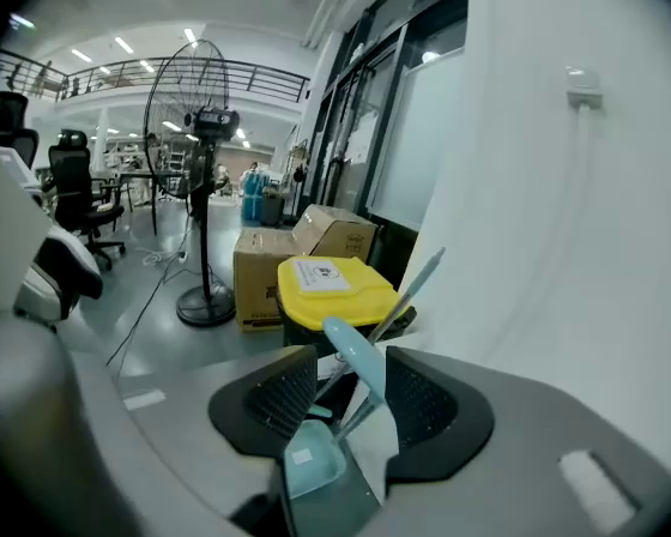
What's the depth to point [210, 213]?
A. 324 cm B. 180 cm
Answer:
A. 324 cm
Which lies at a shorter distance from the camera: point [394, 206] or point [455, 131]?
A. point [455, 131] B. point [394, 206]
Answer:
A. point [455, 131]
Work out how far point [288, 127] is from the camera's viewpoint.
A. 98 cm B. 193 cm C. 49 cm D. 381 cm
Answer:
D. 381 cm
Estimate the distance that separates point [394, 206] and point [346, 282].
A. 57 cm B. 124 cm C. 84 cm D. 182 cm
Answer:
C. 84 cm
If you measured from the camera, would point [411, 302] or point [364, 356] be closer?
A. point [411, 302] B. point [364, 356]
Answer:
B. point [364, 356]
